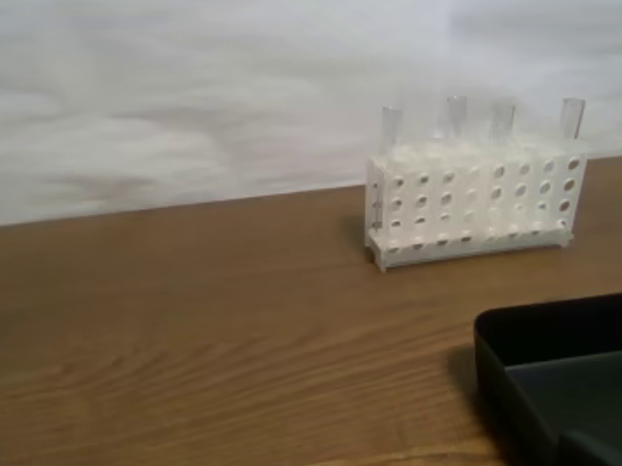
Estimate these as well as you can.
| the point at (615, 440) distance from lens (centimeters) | 32 |
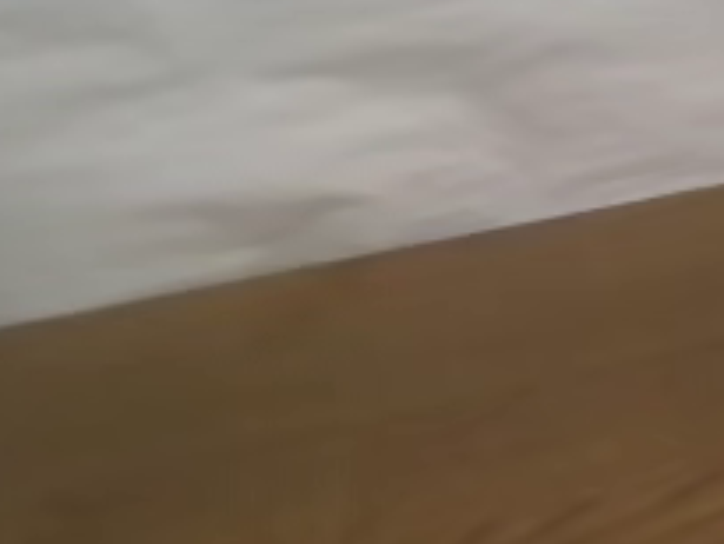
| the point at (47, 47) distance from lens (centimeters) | 61 |
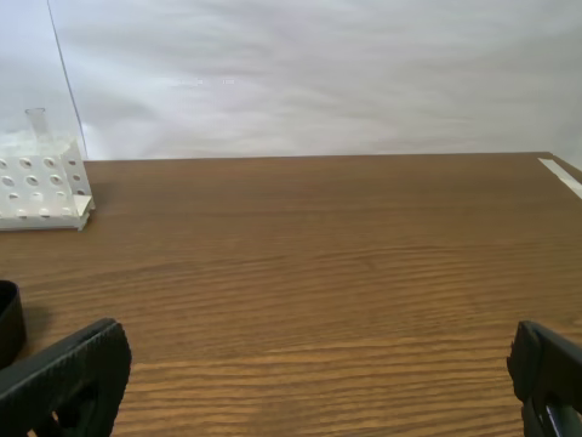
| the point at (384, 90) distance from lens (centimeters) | 60 |
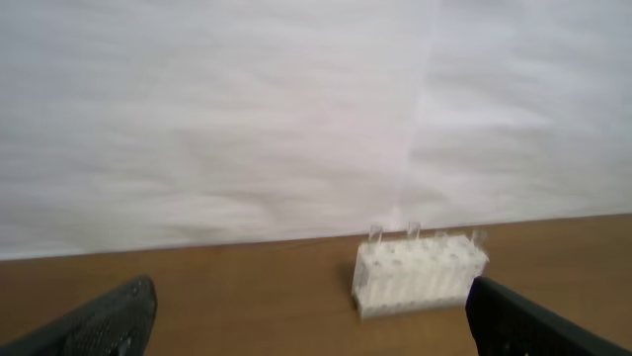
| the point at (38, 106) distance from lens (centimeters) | 43 |
